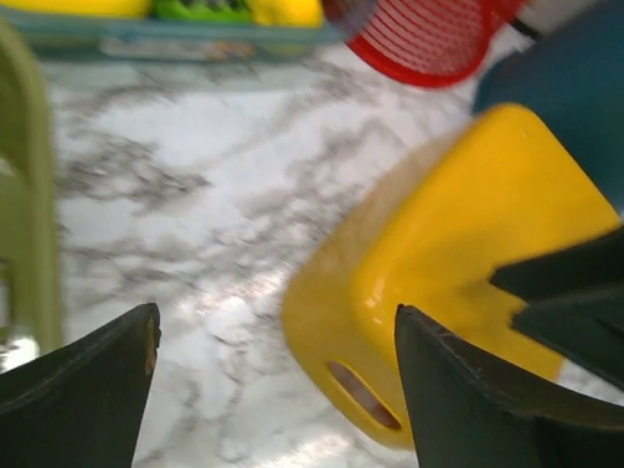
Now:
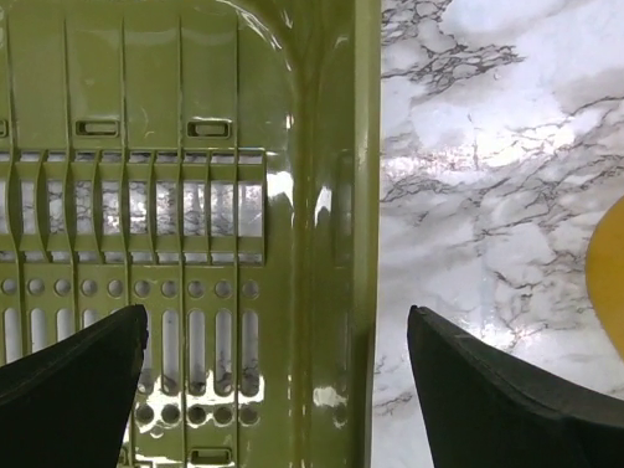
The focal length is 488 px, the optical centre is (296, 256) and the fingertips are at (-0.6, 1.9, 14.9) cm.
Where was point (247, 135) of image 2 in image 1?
out of view
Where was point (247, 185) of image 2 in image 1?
out of view
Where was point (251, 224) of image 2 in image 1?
out of view
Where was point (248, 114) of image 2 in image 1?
out of view
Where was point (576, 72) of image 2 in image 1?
[248, 192]
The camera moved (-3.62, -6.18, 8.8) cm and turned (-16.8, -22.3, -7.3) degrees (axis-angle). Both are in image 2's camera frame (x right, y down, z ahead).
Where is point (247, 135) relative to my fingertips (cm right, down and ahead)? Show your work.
Same point in image 1: out of view, so can't triangulate
Depth ≈ 28.1 cm
Right of the camera = (x - centre x) * depth / focal length = (247 - 296) * 28.1 / 488 = -2.8 cm
Down from the camera = (y - centre y) * depth / focal length = (135 - 256) * 28.1 / 488 = -7.0 cm
Offset = (right, down, depth) - fingertips = (-2.8, -7.0, 28.1) - (-0.6, 1.9, 14.9) = (-2.2, -8.9, 13.2) cm
If I closed now, would that point be between the fingertips? no
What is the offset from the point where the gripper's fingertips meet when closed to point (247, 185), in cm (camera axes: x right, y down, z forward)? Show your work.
Same point in image 1: out of view, so can't triangulate
Depth ≈ 28.4 cm
Right of the camera = (x - centre x) * depth / focal length = (247 - 296) * 28.4 / 488 = -2.9 cm
Down from the camera = (y - centre y) * depth / focal length = (185 - 256) * 28.4 / 488 = -4.1 cm
Offset = (right, down, depth) - fingertips = (-2.9, -4.1, 28.4) - (-0.6, 1.9, 14.9) = (-2.3, -6.0, 13.5) cm
If I closed now, would that point be between the fingertips? no
